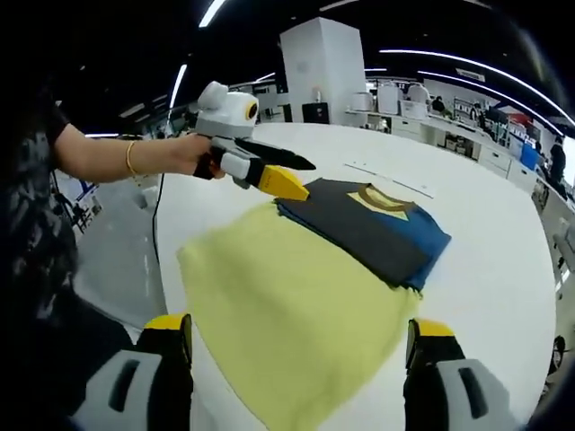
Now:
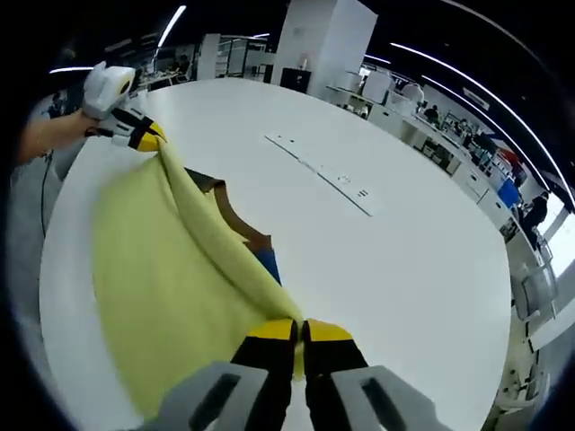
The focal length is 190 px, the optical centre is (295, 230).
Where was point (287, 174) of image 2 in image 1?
[377, 184]
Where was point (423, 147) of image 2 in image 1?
[445, 143]
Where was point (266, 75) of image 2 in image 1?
[286, 115]
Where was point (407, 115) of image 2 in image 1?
[422, 117]
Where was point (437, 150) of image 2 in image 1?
[458, 141]
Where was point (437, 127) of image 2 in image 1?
[451, 117]
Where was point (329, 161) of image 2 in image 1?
[394, 172]
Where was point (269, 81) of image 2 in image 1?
[290, 120]
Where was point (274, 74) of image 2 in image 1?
[294, 112]
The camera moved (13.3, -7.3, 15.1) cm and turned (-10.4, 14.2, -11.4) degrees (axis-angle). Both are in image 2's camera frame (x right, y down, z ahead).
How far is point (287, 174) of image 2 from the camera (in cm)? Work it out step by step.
Same point in image 1: (377, 184)
Lens distortion: too large to triangulate
Estimated depth ≈ 29.3 cm
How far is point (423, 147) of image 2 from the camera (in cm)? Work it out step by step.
Same point in image 1: (445, 143)
Lens distortion: too large to triangulate
Estimated depth ≈ 336.3 cm
